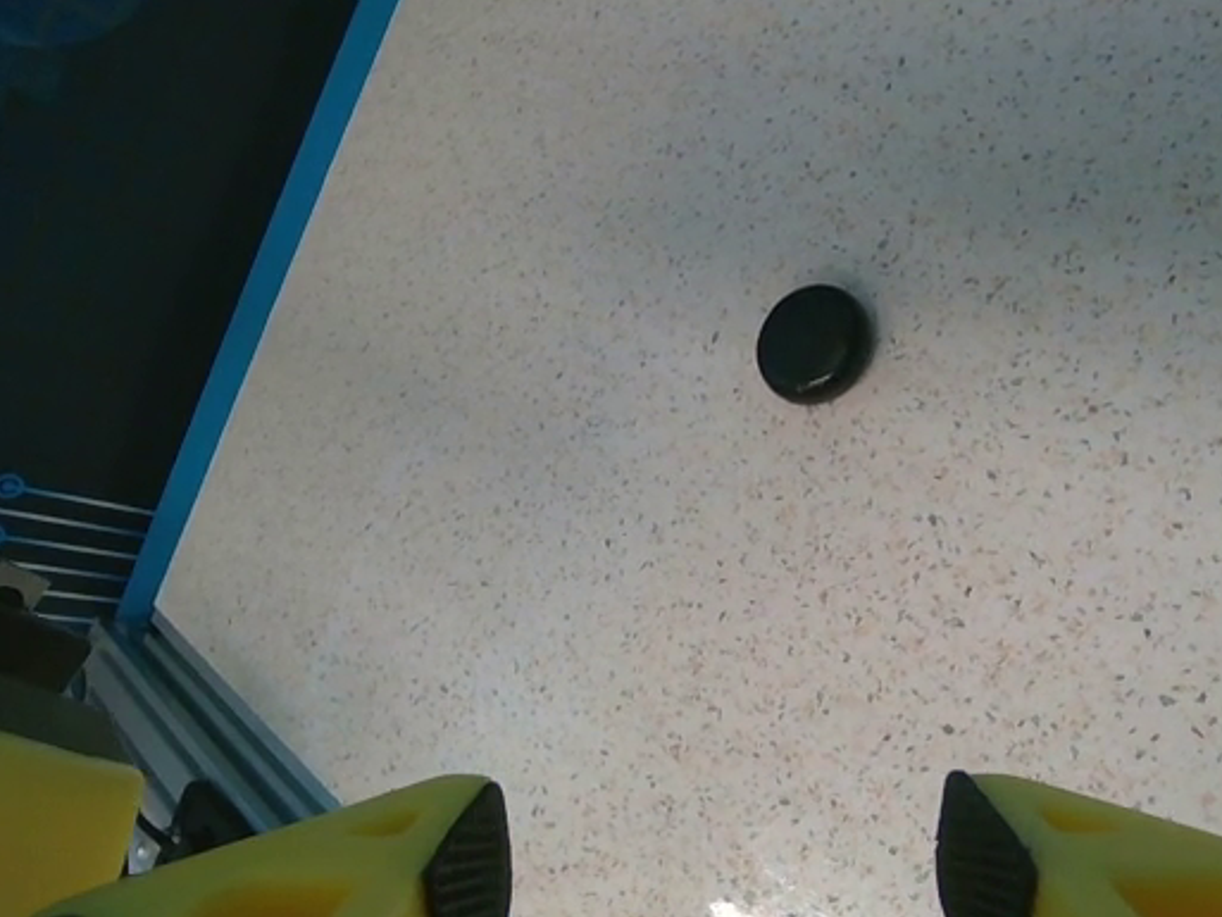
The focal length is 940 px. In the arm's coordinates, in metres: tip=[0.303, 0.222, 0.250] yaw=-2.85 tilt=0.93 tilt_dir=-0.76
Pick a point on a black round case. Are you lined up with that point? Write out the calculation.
Black round case: at (815, 346)
Going straight down, the gripper lands at: (1158, 788)
Offset right in the picture ≈ -0.098 m
Offset up in the picture ≈ 0.166 m
Picture right, in the arm's axes = (cos(yaw), sin(yaw)) = (cos(-2.85), sin(-2.85)) = (-0.958, -0.287)
Picture up, in the arm's axes = (-sin(yaw), cos(yaw)) = (0.287, -0.958)
Move = offset right × picture right + offset up × picture up = -0.098 × (-0.958, -0.287) + 0.166 × (0.287, -0.958) = (0.142, -0.131) m
New position = tip + move = (0.303, 0.222) + (0.142, -0.131) = (0.445, 0.091) m
Distance to move = √(0.142² + (-0.131)²) = 0.193 m
Lined up (within 0.02 m)? 0.193 ≥ 0.02, so no
